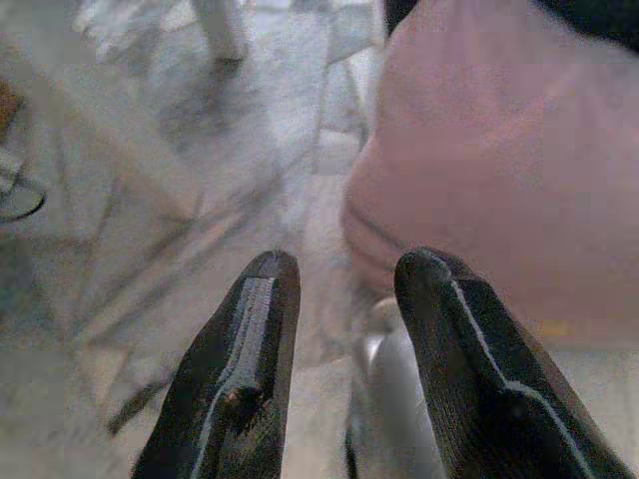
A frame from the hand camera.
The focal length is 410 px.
### Tell me the distance between the camera and the surface at <207, 209>. (in meters)
Roughly 0.573 meters.

### Give the depth of the surface at <576, 108> relative to the camera. (in meters)
Roughly 0.246 meters from the viewpoint.

### What is the true 3D distance from the surface at <201, 179> to the surface at <576, 108>? (in meters)
roughly 0.480 meters

### How much further away from here is the surface at <205, 195> than the surface at <450, 174>? (in meters)
0.295 meters.

### Find the real distance, not the image one, between the surface at <450, 174> and the surface at <207, 209>. (in meters)
It comes to 0.387 meters.

### What is the distance between the camera and the surface at <201, 179>? (in meters)
Estimated at 0.588 meters.

### Let me know whether the surface at <357, 122> is farther from the camera than 0.3 meters.
yes

### Report the depth value at the surface at <279, 264>. (in meters)
It's roughly 0.084 meters from the lens.

